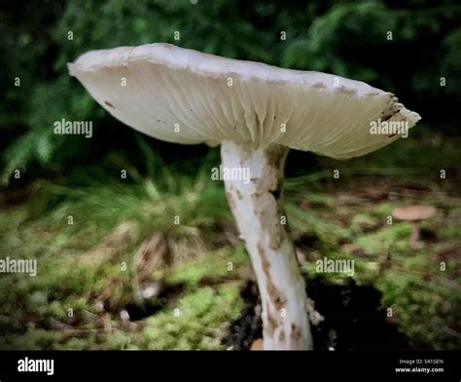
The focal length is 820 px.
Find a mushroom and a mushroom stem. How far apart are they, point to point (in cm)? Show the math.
Mushroom: at (246, 143), depth ≈ 25.6 cm
Mushroom stem: at (267, 241), depth ≈ 26.0 cm
Offset across the image ≈ 3.2 cm
Depth offset = 26.0 - 25.6 = 0.4 cm
Distance = √(offset across the image² + depth offset²) = √(3.2² + 0.4²) = 3.2 cm
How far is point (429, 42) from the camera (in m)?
0.320
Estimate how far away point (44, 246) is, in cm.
30.2
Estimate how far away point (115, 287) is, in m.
0.294
